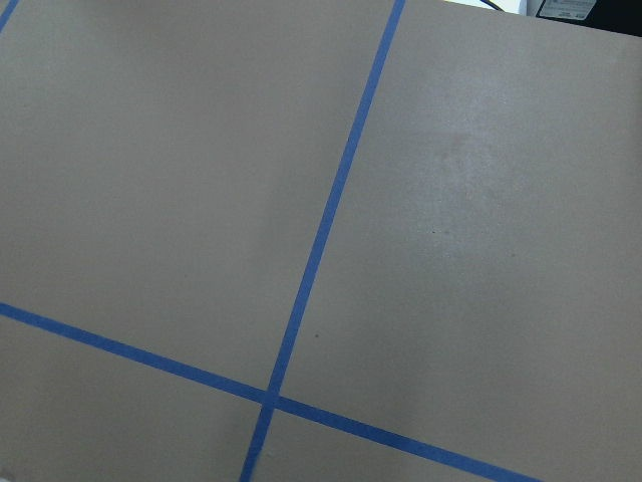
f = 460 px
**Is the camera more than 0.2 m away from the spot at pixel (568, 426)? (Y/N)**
Y

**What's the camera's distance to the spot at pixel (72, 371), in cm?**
38.5 cm

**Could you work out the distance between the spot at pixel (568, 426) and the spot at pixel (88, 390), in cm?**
37.6 cm

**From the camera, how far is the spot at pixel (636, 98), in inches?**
16.1 in

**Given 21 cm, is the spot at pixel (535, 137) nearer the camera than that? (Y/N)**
N

